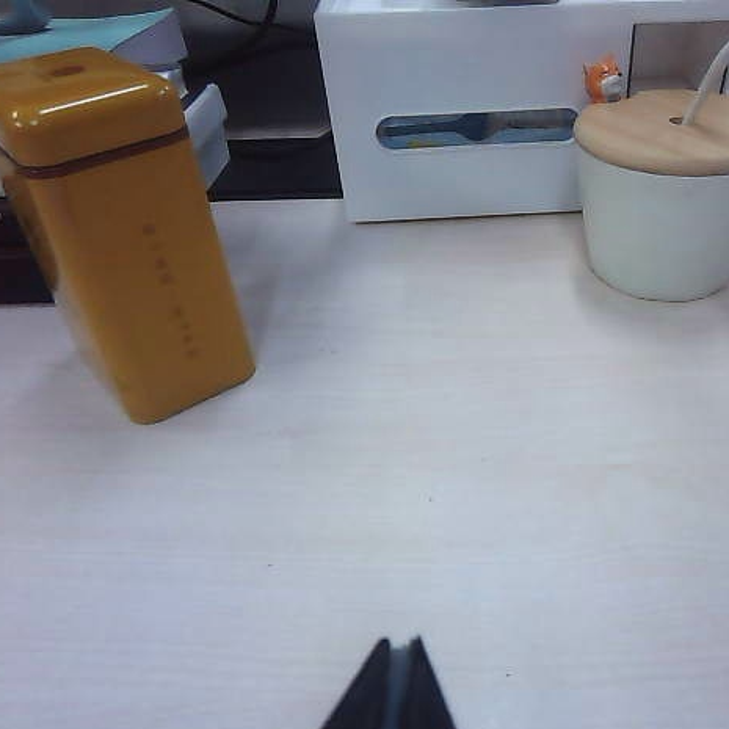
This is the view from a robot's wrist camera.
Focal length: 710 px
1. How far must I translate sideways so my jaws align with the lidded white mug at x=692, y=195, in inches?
4 in to the right.
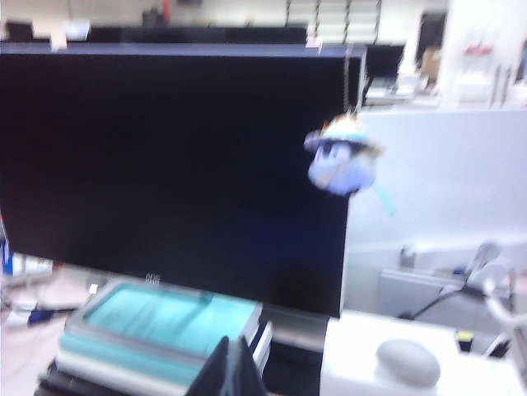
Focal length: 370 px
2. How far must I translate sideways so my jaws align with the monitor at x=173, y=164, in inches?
4 in to the left.
